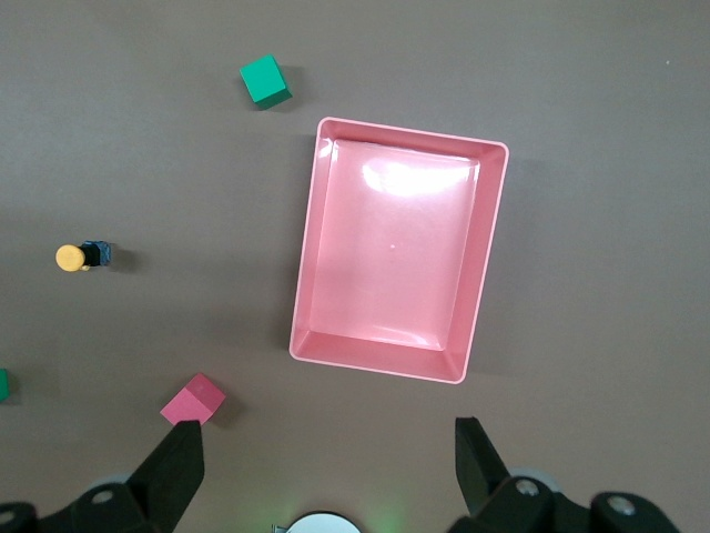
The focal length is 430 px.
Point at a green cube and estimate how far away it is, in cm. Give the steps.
Location: (264, 80)
Edge pixels: (248, 91), (282, 74)
Size in the image = √((282 - 248)² + (91 - 74)²) = 38 px
Real size ≈ 5.1 cm
Depth = focal length · real size / size in the image = 430 · 5.1 / 38 = 57.7 cm
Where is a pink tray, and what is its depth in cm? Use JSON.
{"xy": [403, 204], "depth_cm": 64.3}
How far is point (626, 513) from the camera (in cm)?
9.1
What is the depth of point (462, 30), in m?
0.602
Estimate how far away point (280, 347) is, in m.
0.687
